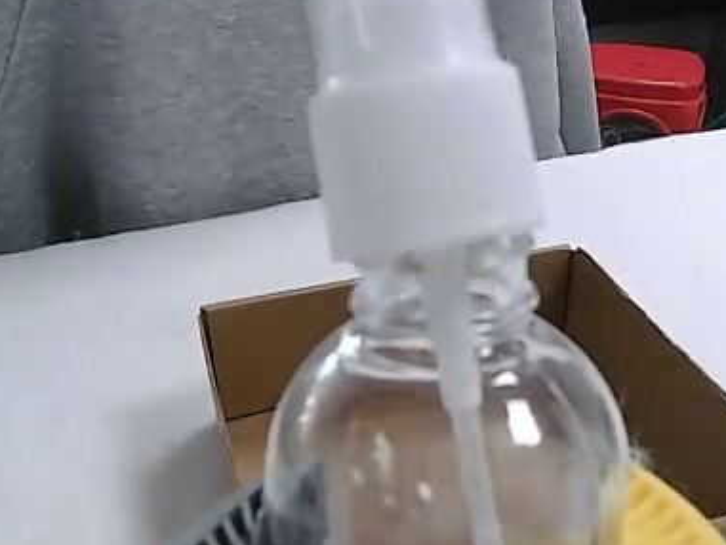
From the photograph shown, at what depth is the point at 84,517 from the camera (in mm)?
303

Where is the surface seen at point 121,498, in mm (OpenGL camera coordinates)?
(-86, -81, -310)

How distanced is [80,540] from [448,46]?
258 mm

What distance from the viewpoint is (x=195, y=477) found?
1.039 feet

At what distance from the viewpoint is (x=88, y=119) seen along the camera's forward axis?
45.8 cm

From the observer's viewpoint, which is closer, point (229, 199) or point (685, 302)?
point (685, 302)

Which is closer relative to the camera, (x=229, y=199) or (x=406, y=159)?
(x=406, y=159)

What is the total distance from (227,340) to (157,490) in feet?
0.195

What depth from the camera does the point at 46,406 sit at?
0.356 meters

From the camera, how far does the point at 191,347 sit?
387 millimetres

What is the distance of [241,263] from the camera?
0.448 metres

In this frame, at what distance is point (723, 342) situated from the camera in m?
0.375

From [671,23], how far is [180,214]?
5.203 ft

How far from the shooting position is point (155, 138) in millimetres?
464

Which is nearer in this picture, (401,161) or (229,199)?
(401,161)

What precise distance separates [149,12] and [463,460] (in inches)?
15.41

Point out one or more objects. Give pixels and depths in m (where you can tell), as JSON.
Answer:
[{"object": "clear bottle", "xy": [444, 500]}, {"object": "cardboard box", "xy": [702, 425], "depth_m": 0.274}]

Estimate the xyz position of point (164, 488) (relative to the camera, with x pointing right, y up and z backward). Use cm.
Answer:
(-7.1, -7.8, -31.3)
